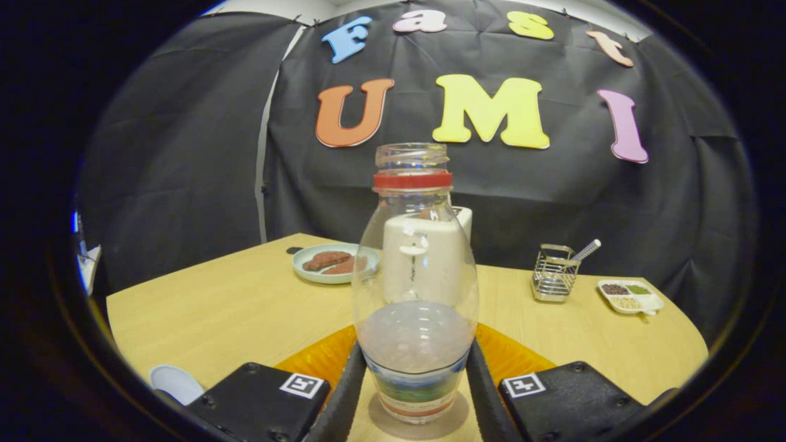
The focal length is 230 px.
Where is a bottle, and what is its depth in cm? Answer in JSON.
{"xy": [416, 278], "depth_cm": 9.2}
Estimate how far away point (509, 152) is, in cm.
57.6
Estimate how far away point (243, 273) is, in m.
0.467
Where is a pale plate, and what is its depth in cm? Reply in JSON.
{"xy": [305, 255], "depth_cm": 54.0}
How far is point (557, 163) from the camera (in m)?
0.530
